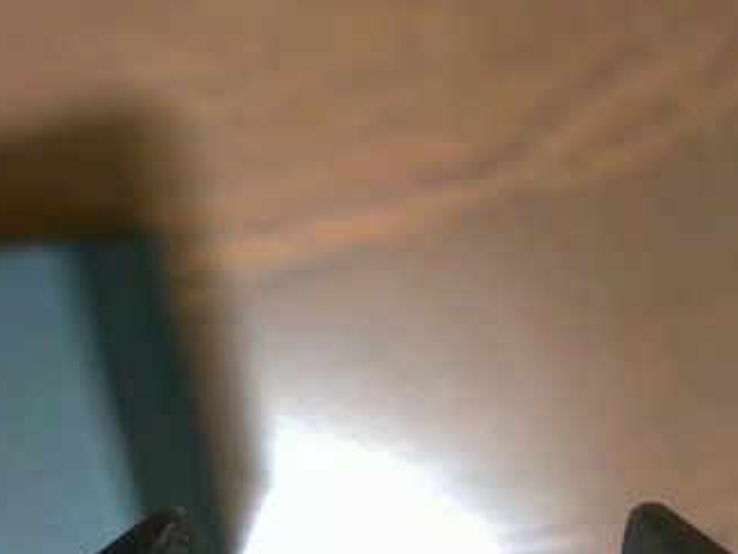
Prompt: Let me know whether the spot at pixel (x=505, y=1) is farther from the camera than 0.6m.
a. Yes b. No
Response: b

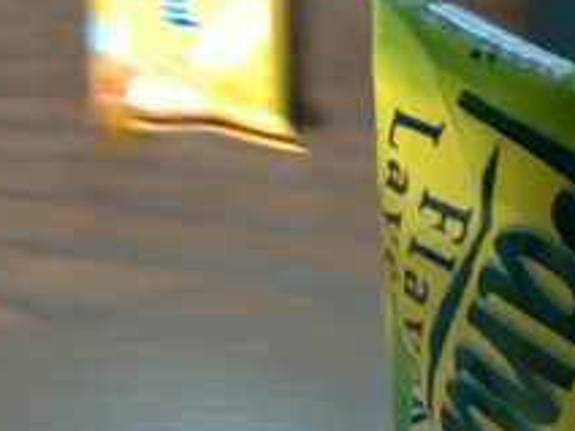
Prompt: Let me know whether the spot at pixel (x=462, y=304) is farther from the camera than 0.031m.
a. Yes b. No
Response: a

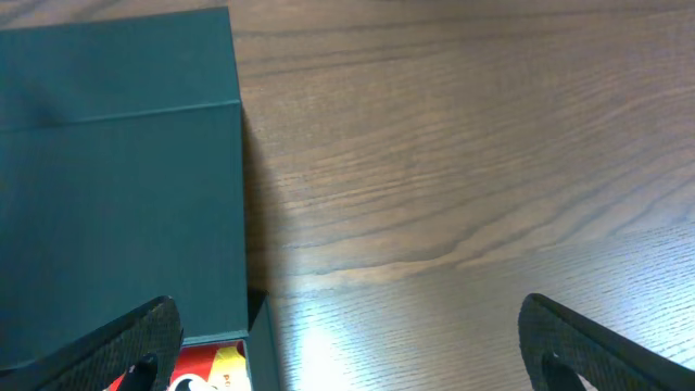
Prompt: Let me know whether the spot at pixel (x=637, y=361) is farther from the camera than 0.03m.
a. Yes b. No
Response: a

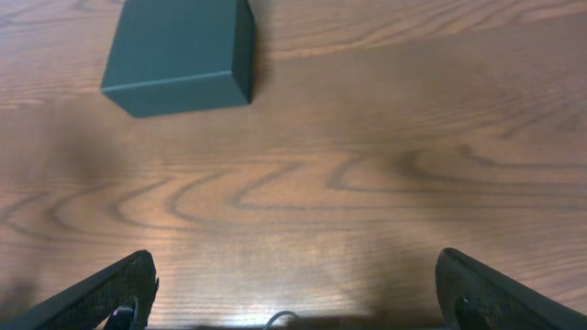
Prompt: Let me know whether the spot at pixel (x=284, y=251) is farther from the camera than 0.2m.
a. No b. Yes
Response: b

